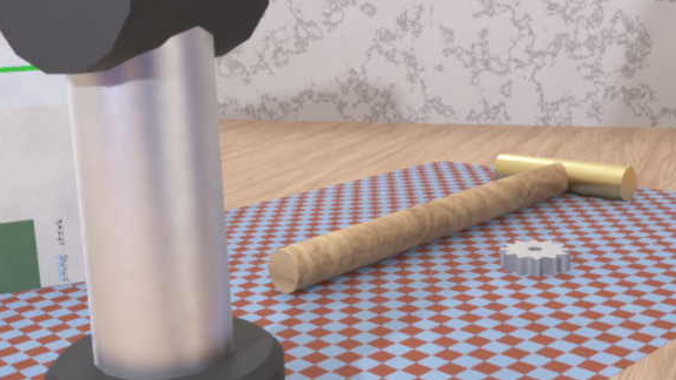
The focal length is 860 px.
1. Need to know if the gear at 535,258 is further from the camera than the hammer at 447,216.
no
2. Can you tell how far the point at 258,39 is from the camera?
approx. 117.3 centimeters
3. Which of the point at 58,92 and the point at 86,185 is at the front, depth-wise?
the point at 86,185
